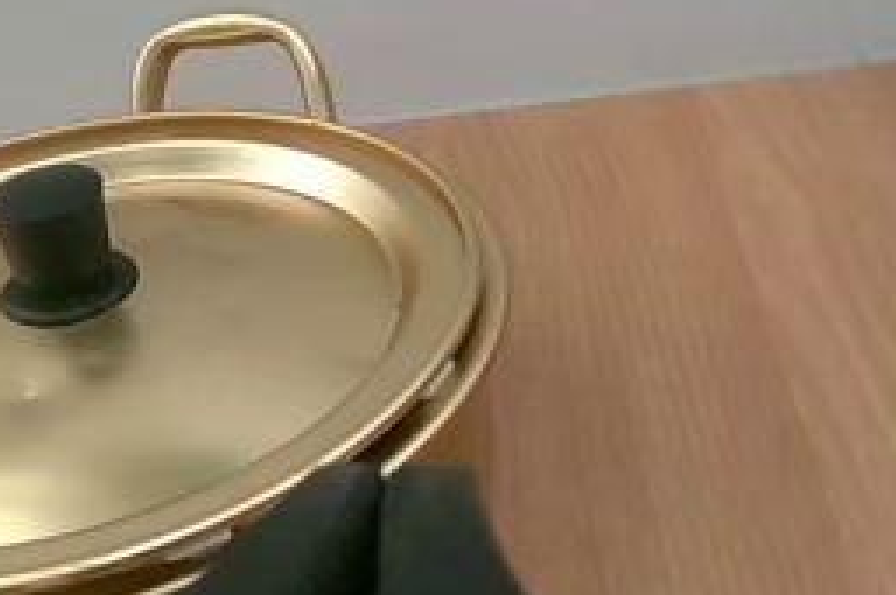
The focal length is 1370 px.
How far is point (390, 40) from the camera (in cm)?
48.9
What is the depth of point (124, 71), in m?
0.49
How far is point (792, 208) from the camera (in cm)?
42.1
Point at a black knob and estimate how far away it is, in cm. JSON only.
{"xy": [50, 218], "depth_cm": 26.2}
